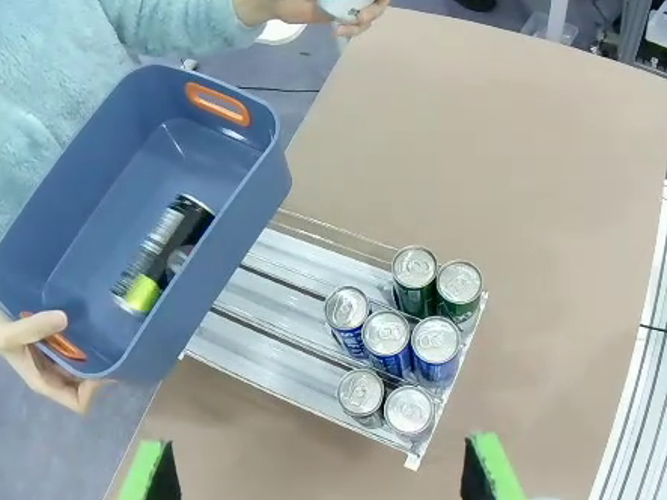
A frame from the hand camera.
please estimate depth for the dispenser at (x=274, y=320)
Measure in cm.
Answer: ~74.3 centimeters
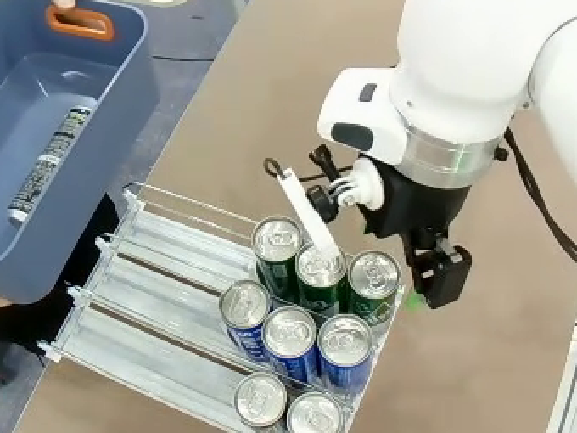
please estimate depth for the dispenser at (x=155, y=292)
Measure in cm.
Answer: ~74.4 centimeters
